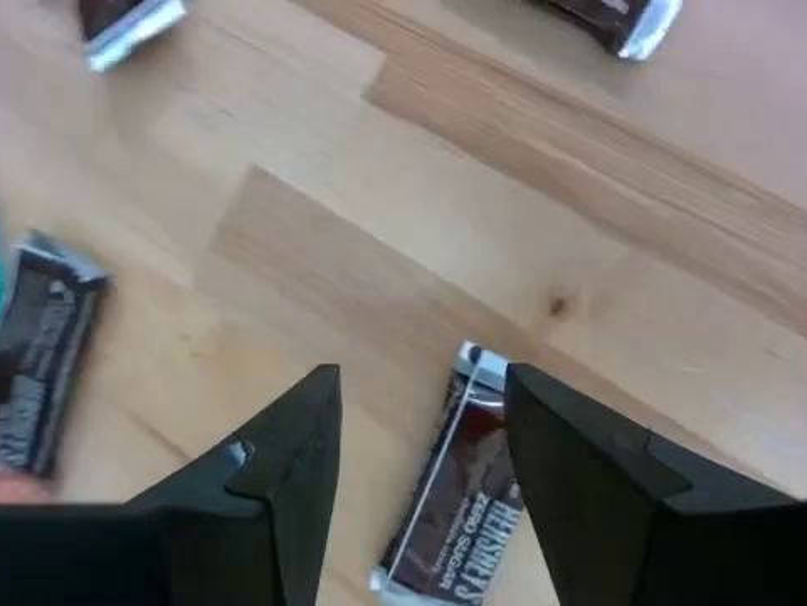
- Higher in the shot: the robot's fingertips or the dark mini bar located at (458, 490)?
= the robot's fingertips
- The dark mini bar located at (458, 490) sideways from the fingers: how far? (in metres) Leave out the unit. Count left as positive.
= -0.010
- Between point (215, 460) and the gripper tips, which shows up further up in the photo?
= the gripper tips
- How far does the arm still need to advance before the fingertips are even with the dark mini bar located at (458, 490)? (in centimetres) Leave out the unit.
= 2.5
